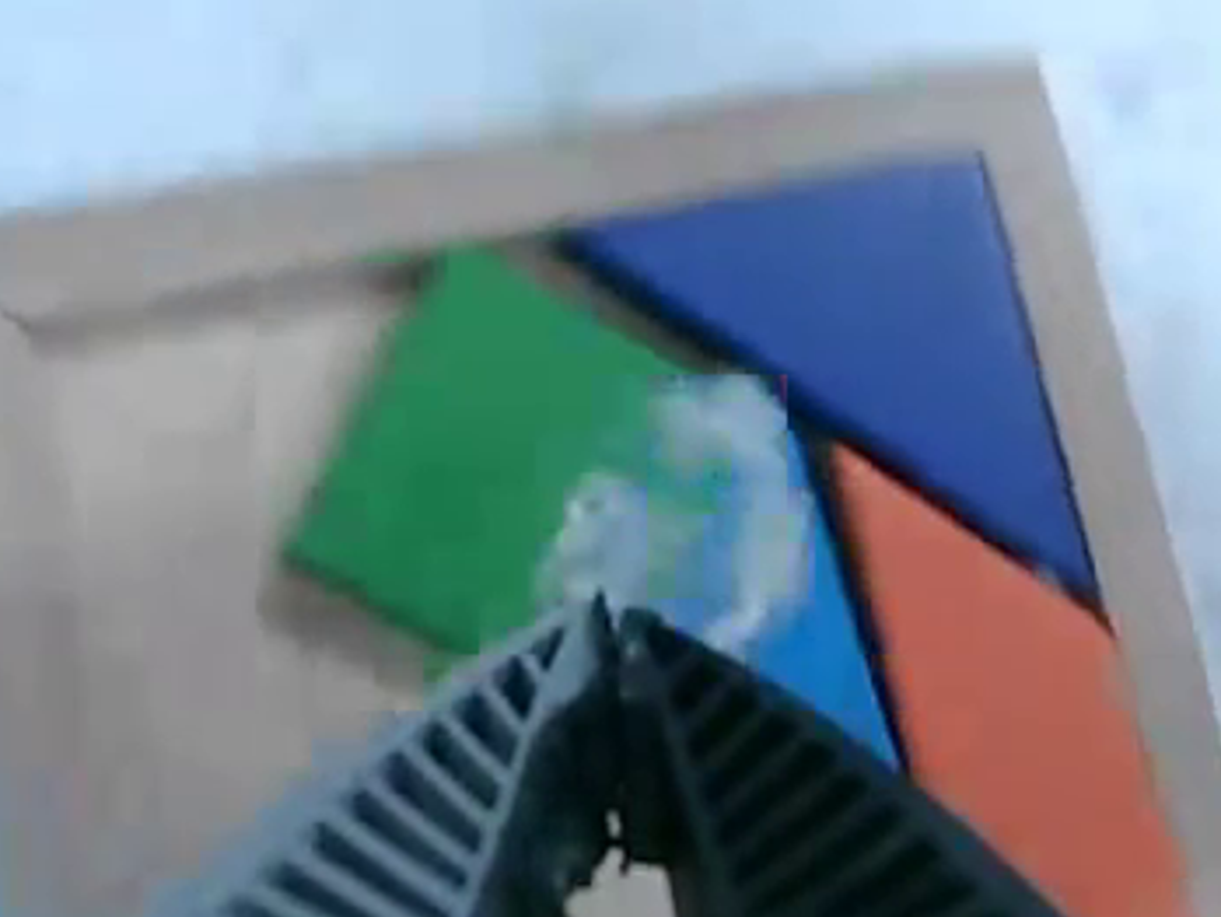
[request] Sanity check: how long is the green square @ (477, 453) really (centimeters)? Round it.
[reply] I'd say 3 cm.
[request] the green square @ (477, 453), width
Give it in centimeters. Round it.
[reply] It's about 2 cm across.
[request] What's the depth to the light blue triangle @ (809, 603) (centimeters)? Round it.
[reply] The camera is 15 cm from the light blue triangle @ (809, 603).
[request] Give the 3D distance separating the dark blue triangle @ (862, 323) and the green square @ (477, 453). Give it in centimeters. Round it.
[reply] It comes to 4 cm.
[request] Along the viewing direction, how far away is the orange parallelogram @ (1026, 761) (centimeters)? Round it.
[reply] Somewhere near 15 cm.
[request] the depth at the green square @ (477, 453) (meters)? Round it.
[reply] About 0.15 m.
